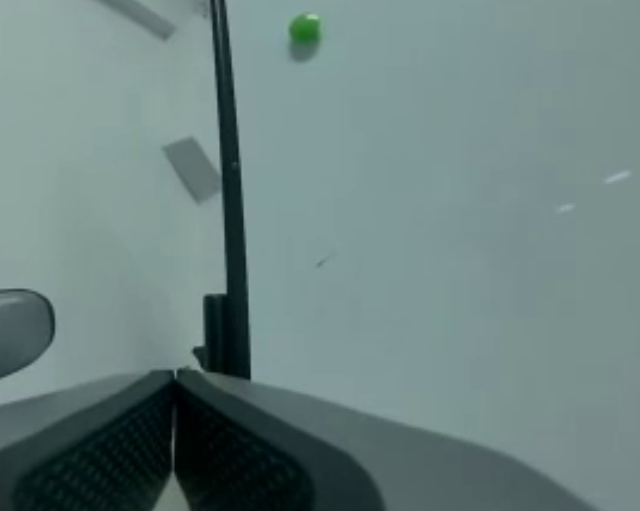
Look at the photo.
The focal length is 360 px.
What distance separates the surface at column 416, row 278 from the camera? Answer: around 0.251 m
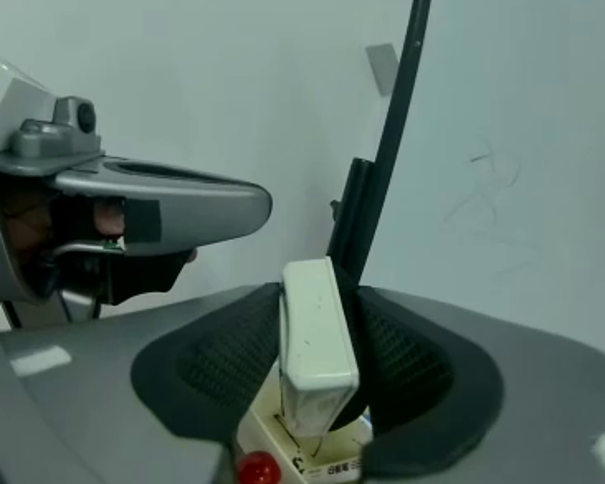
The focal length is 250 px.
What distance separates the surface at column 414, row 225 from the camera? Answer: around 0.182 m
